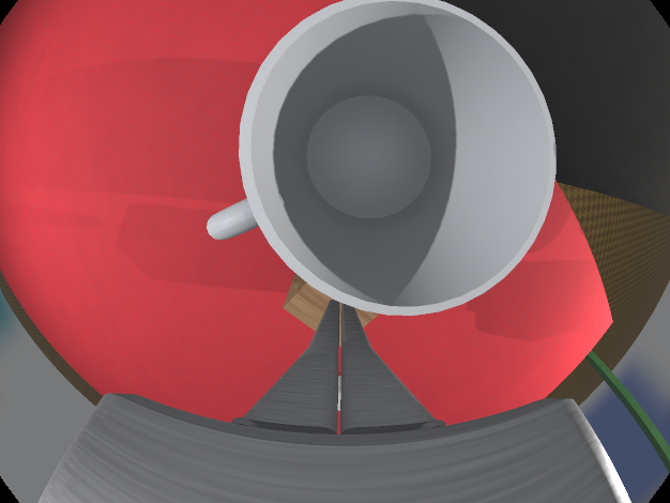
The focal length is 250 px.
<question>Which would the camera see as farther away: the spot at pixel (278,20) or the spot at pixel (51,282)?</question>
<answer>the spot at pixel (51,282)</answer>
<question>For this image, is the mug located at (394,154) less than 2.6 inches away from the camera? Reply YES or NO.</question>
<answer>NO</answer>
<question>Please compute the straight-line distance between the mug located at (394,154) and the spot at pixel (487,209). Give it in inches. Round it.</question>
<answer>around 3 inches</answer>
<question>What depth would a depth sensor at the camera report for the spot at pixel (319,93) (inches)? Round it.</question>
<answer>around 4 inches</answer>
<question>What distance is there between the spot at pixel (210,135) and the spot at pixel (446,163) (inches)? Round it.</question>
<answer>around 6 inches</answer>
